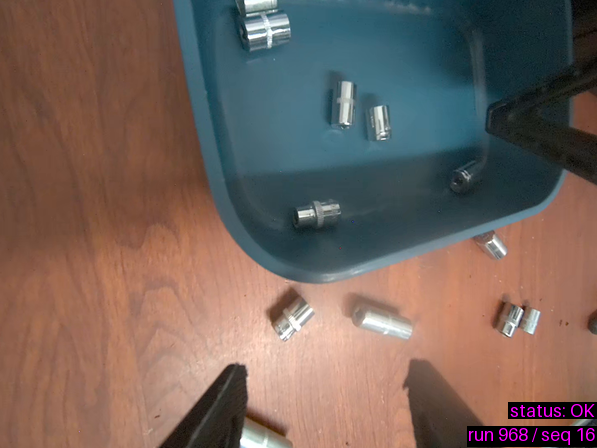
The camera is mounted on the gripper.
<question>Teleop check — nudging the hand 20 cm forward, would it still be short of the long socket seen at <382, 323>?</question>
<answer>nope</answer>
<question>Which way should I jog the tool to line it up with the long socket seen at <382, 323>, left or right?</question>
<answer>right</answer>
